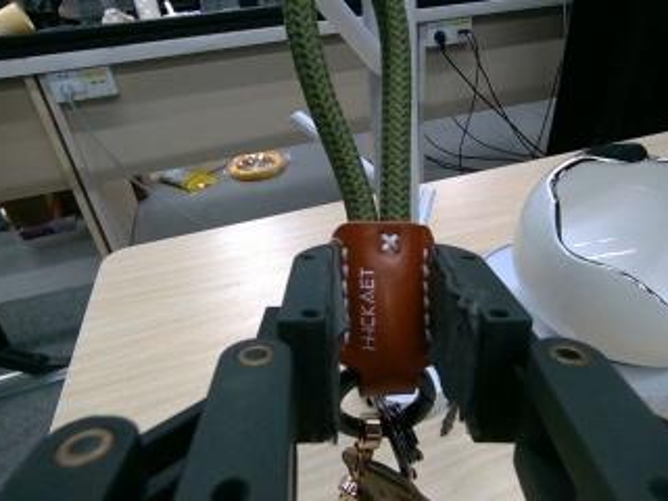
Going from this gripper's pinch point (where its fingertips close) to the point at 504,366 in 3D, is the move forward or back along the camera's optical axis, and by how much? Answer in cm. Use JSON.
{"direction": "back", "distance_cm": 4.3}

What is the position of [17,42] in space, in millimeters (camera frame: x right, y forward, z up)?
(-798, 1163, 525)

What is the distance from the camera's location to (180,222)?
6.042 feet

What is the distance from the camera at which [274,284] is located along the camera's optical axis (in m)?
0.39

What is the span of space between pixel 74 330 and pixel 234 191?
92.9 cm

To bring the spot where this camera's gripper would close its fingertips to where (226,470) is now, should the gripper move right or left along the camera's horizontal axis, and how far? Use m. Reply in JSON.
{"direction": "left", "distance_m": 0.025}

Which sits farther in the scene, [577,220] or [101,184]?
[101,184]

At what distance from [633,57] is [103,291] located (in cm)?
138.1

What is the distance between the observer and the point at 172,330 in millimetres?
346

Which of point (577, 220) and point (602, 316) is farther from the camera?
point (577, 220)

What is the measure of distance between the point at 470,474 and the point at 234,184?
2.00 metres

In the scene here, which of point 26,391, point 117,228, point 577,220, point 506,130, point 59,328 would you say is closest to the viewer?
point 577,220

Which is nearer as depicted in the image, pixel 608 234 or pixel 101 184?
pixel 608 234

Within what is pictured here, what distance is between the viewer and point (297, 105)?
1487 mm

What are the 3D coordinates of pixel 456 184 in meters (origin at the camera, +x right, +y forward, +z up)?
(0.141, 0.518, 0.076)

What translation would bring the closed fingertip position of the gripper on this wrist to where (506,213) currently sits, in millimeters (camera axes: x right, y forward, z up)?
(161, 339, 45)

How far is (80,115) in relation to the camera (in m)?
1.33

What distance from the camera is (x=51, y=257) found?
169.9 cm

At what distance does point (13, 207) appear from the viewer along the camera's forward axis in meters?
1.83

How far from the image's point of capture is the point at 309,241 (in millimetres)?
442

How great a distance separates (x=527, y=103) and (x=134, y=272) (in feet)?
5.64

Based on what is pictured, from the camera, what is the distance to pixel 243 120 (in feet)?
4.81

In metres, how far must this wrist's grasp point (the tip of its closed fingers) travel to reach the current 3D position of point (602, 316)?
0.16

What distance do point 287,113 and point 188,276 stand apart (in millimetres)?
1185

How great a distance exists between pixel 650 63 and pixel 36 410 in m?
1.79

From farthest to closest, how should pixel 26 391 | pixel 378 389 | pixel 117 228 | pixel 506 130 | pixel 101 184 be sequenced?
pixel 506 130 > pixel 117 228 > pixel 101 184 > pixel 26 391 > pixel 378 389

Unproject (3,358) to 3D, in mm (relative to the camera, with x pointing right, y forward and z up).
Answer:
(-805, 1121, -262)
